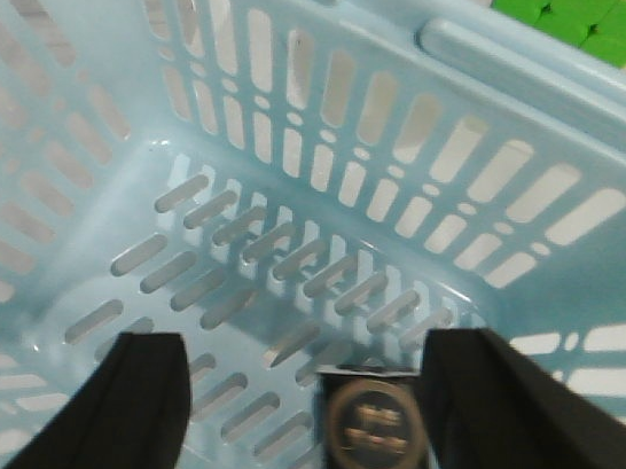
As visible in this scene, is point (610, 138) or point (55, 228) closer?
point (610, 138)

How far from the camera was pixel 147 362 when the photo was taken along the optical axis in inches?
3.87

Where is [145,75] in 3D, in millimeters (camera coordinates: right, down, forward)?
(-93, -88, 308)

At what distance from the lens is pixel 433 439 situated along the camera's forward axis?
0.339 ft

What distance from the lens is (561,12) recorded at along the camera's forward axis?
33.1 cm

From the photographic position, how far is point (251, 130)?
0.311 meters

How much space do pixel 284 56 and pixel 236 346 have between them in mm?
174

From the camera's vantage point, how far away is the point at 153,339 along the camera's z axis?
10.6cm

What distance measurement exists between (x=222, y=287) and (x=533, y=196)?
0.185 metres

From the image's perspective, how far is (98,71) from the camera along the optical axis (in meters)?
0.282

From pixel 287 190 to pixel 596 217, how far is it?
7.17 inches

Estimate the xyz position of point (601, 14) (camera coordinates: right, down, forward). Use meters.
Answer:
(0.160, -0.123, 0.320)

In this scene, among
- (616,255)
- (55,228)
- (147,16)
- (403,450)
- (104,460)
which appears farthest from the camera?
(55,228)

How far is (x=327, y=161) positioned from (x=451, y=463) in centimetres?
22.1

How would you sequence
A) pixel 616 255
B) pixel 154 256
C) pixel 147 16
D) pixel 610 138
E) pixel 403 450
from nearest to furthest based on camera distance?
pixel 610 138 → pixel 616 255 → pixel 147 16 → pixel 403 450 → pixel 154 256

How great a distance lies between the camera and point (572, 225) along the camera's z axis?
0.786 feet

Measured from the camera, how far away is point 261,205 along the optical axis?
1.172ft

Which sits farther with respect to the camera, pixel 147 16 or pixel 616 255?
pixel 147 16

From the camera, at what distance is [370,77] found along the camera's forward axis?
22.1 centimetres

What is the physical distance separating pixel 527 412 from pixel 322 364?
25.3 centimetres

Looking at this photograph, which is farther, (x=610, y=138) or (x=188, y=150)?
(x=188, y=150)

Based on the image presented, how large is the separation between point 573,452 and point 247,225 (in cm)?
29.2

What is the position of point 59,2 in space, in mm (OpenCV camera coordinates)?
(-107, -97, 233)
